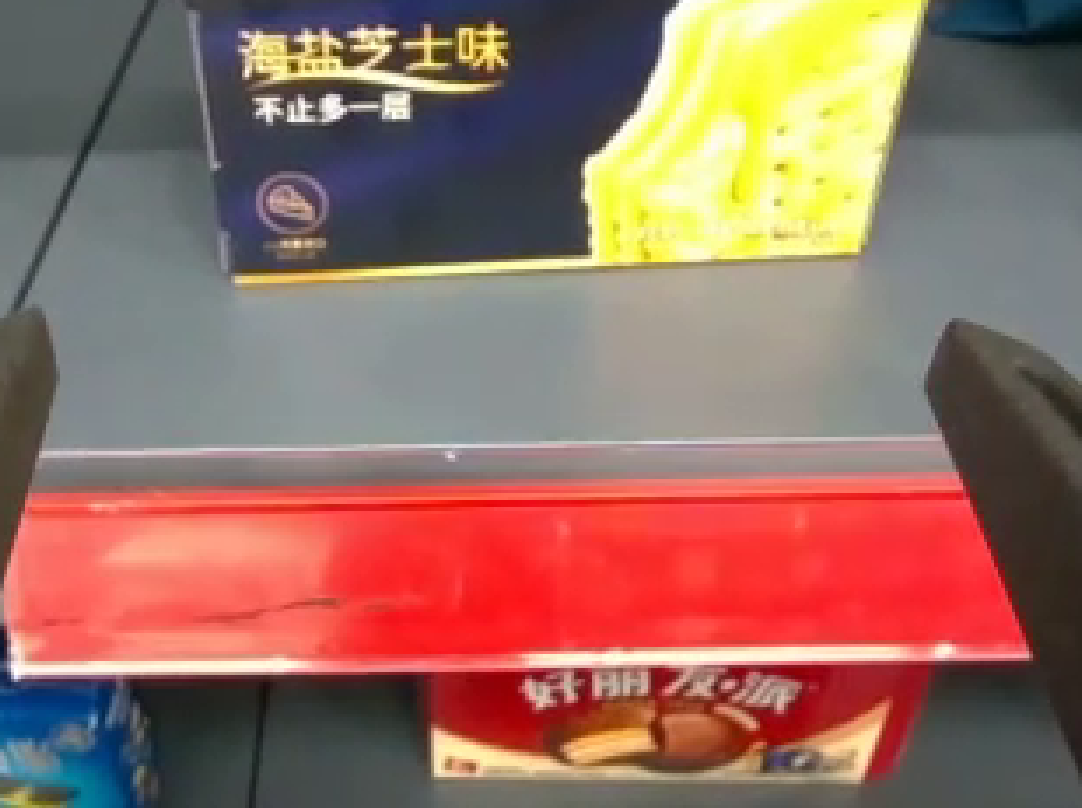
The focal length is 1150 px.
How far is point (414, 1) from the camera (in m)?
0.262
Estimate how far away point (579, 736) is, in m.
0.620
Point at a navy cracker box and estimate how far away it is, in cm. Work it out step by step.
Location: (565, 40)
Opposite edges: (195, 39), (929, 5)
Size in the image = sqrt((929 - 195)^2 + (39 - 5)^2) = 735 px
Physical size ≈ 17.1 cm
Distance = focal length * physical size / size in the image = 1150 * 17.1 / 735 = 26.8 cm
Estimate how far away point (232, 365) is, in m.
0.269
